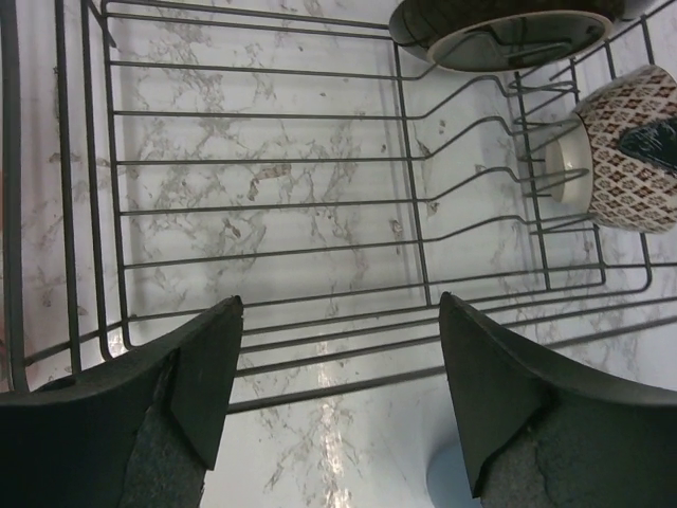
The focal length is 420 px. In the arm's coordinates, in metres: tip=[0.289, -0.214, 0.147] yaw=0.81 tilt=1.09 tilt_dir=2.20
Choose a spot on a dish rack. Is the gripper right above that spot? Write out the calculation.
Dish rack: at (311, 316)
Where the gripper would land: (276, 319)
Offset right in the picture ≈ 0.023 m
Offset up in the picture ≈ 0.002 m
Picture right, in the arm's axes = (cos(yaw), sin(yaw)) = (cos(0.81), sin(0.81)) = (0.689, 0.724)
Picture up, in the arm's axes = (-sin(yaw), cos(yaw)) = (-0.724, 0.689)
Move = offset right * picture right + offset up * picture up = 0.023 * (0.689, 0.724) + 0.002 * (-0.724, 0.689) = (0.014, 0.018) m
Goal = tip + move = (0.289, -0.214) + (0.014, 0.018) = (0.303, -0.196) m
Distance to move = sqrt(0.014^2 + 0.018^2) = 0.023 m
Lined up (within 0.02 m)? 0.023 >= 0.02, so no
